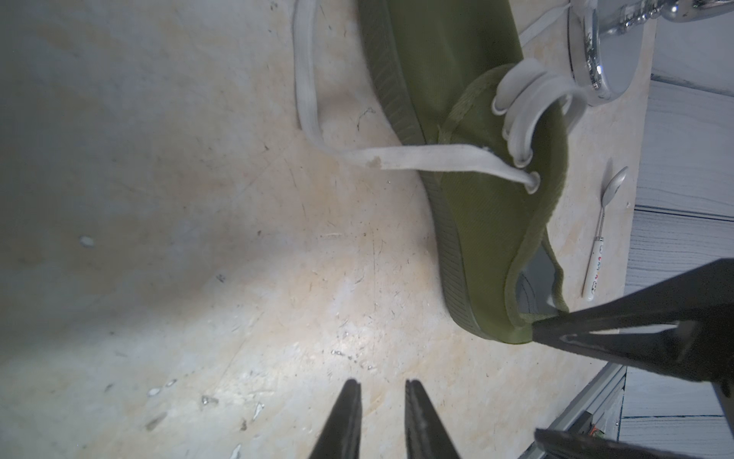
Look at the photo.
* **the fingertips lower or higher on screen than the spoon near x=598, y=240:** lower
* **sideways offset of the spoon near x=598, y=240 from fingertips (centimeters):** 32 right
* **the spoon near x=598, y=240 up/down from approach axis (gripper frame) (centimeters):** 8 down
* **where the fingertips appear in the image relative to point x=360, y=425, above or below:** above
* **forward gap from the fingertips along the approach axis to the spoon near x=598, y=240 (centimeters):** 27
